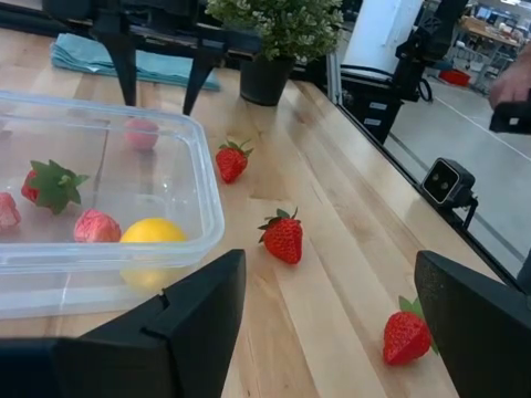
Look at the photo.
How long is a straight line from the fingertips to the strawberry at (48, 184) (centimetres)? Just the number.
Answer: 25.3
Estimate how far the yellow lemon at (153, 231) sits to the left or right of the gripper tips. [centimetres] Just the number. Count right as positive.
Answer: -10.3
How far in the gripper's pointing direction does the yellow lemon at (153, 231) lie beyond the fingertips (centimetres)? Just the number.
Answer: 10.8
